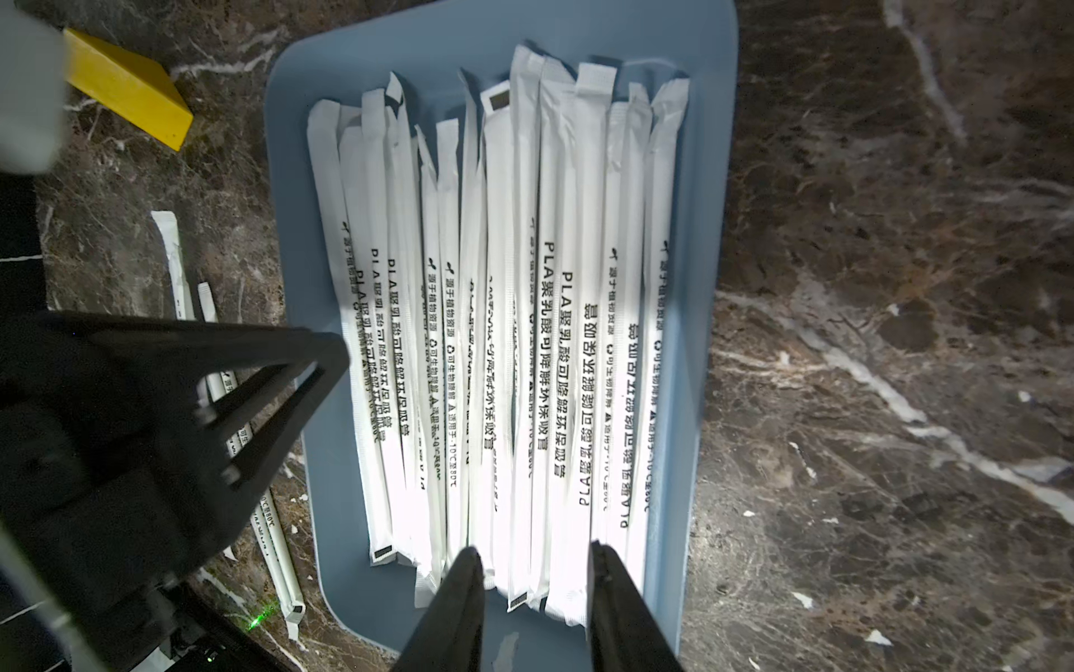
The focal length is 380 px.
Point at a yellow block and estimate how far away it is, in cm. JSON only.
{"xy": [127, 87], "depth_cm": 22.3}
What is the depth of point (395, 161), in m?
0.180
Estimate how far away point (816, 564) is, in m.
0.159
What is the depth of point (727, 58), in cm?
10.8
